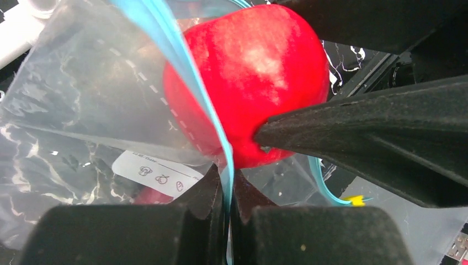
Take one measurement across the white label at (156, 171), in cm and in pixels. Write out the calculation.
Physical span ≈ 3.6 cm
Opposite edges: (150, 187), (162, 159)
Span in the image = √((162 − 150)² + (187 − 159)²) = 30 px
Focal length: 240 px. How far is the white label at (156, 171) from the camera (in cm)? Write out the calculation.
Depth = focal length × physical span / span in the image = 240 × 3.6 / 30 = 28.8 cm
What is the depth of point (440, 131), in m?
0.061
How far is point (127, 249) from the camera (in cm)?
2.9
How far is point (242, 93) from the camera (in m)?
0.087
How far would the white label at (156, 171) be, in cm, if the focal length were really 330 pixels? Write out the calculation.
Depth = focal length × physical span / span in the image = 330 × 3.6 / 30 = 39.6 cm
